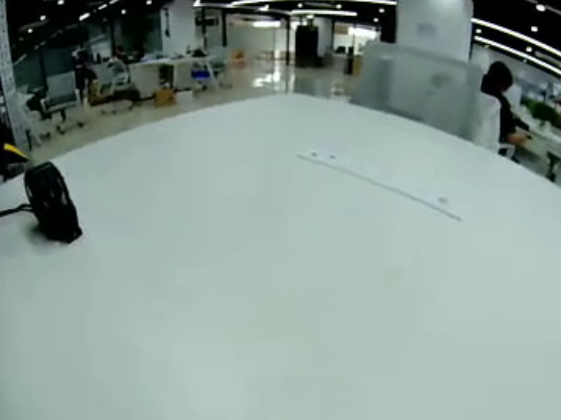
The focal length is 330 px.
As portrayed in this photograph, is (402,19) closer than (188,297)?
No

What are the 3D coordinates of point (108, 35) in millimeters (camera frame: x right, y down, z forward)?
(-2769, -3209, 4606)

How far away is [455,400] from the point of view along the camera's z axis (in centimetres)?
19.1

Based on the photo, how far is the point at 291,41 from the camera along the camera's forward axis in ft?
18.735

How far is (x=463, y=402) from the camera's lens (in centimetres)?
19.0

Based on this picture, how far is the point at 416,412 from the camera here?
0.183m

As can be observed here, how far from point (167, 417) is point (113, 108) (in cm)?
476.8

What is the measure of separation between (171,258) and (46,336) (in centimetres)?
14.2

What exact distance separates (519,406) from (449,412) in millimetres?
76

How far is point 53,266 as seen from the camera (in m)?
0.290

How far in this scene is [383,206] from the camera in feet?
1.399

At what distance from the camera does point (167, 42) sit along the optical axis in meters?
5.095

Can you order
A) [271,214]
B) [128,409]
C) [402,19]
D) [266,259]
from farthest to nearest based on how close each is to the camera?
[402,19] > [271,214] > [266,259] > [128,409]

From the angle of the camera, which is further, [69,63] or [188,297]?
[69,63]

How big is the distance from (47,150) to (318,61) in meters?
4.693

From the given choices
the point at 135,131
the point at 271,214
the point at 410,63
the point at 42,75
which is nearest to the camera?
the point at 271,214

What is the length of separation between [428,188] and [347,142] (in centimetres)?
20.1

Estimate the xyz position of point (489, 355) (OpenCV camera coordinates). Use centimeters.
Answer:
(18.8, 11.4, 22.8)

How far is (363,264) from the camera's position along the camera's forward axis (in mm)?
319

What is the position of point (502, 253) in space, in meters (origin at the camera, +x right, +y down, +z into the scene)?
(0.292, 0.040, 0.363)

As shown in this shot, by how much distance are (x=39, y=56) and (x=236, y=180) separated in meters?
5.605

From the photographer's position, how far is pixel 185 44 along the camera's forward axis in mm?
5276

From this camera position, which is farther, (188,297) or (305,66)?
(305,66)
